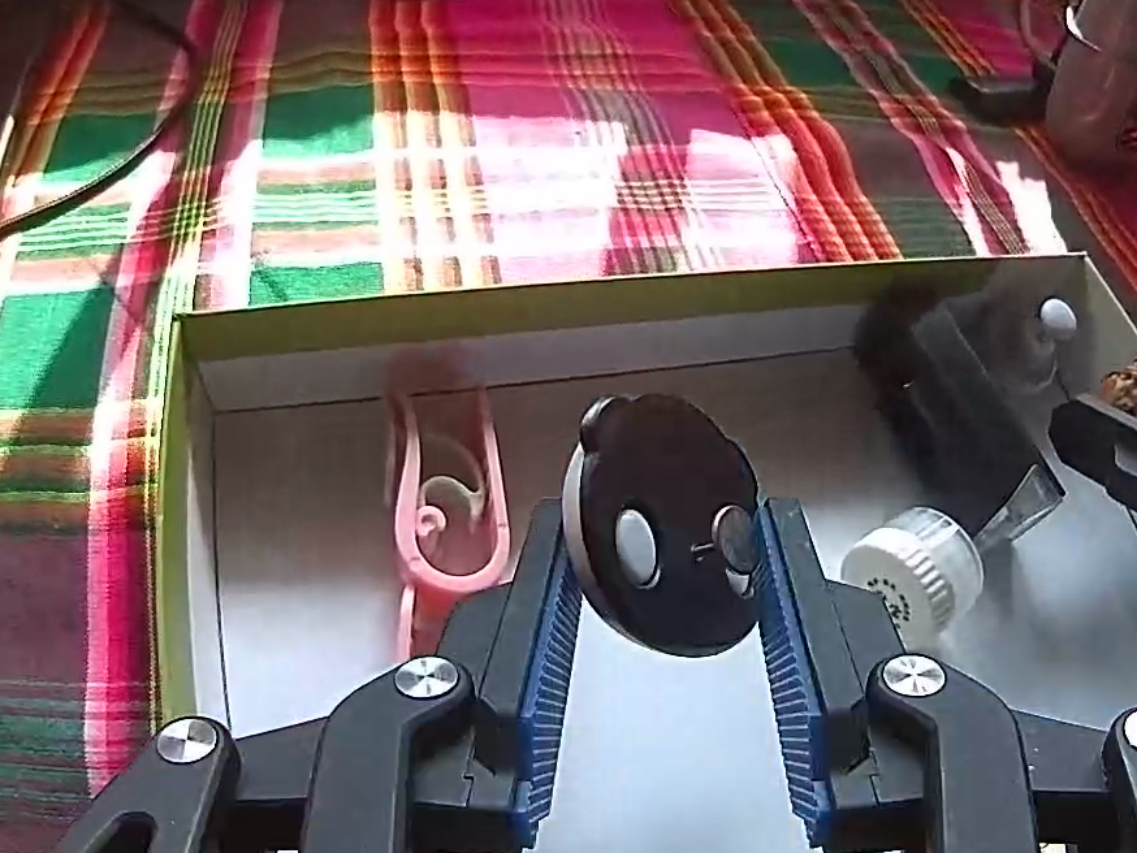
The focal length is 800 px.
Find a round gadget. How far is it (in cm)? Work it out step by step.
Location: (660, 494)
Edges: (659, 395), (659, 649)
Span in the image = 649 - 395 = 254 px
Real span: about 3.8 cm
Depth = focal length * real span / span in the image = 800 * 3.8 / 254 = 12.0 cm
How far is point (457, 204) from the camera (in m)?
0.218
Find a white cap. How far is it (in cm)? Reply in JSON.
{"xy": [920, 559], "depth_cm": 15.0}
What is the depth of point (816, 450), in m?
0.193
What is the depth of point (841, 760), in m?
0.070
